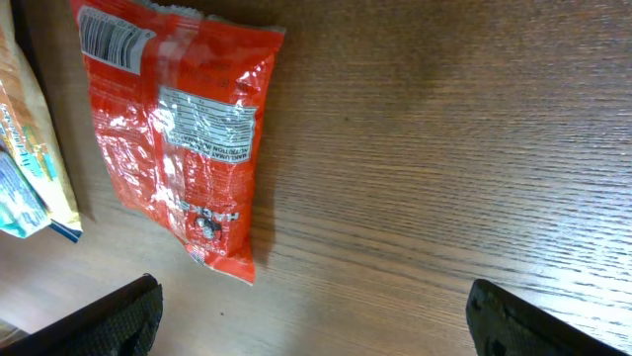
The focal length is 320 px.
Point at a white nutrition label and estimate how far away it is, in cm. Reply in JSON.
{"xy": [209, 124], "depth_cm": 14.3}
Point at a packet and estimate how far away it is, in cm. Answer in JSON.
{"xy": [27, 132], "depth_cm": 22.7}
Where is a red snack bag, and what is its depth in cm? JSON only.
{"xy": [179, 64], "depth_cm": 13.5}
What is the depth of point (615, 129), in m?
0.108
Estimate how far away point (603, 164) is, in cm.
11.4
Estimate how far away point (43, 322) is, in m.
0.569
